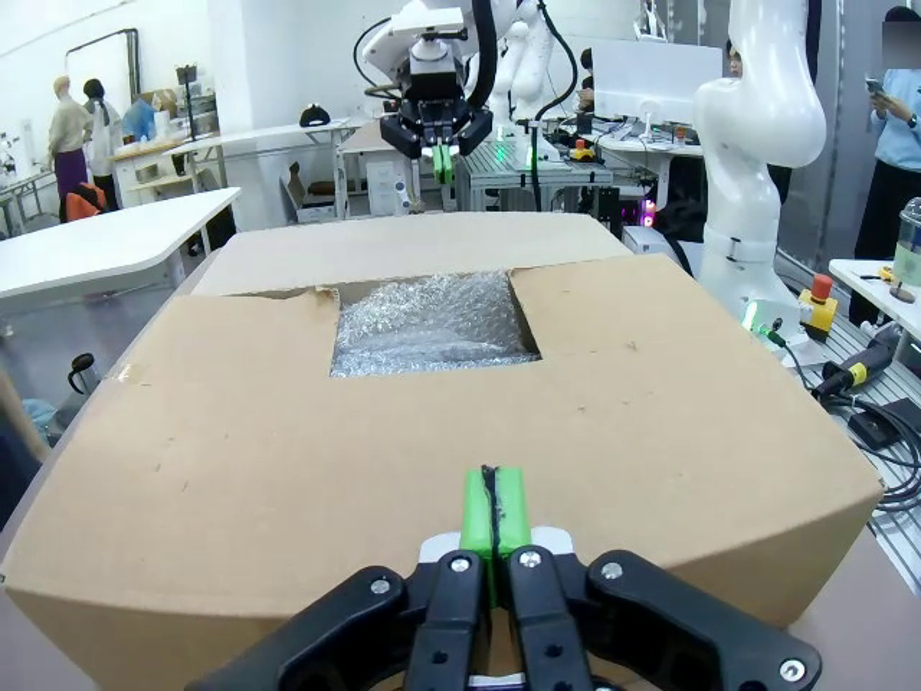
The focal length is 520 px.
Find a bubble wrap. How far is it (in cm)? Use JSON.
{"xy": [425, 320], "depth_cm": 30.4}
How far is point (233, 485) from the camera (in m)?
0.178
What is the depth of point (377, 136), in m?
2.188
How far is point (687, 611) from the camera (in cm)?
8.0
